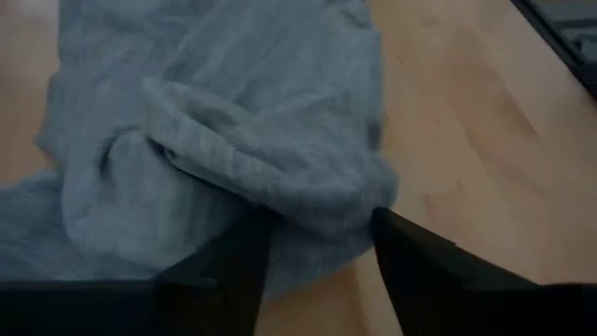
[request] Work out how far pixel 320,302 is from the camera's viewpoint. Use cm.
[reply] About 14.3 centimeters.
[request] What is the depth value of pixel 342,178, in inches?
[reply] Its depth is about 4.4 inches.
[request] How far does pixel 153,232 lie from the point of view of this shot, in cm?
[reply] Looks like 11.2 centimeters.
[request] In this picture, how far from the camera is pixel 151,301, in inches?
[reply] Roughly 1.4 inches from the viewpoint.
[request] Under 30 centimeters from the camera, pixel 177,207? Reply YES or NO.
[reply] YES
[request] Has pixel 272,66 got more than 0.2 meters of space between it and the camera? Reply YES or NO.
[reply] NO
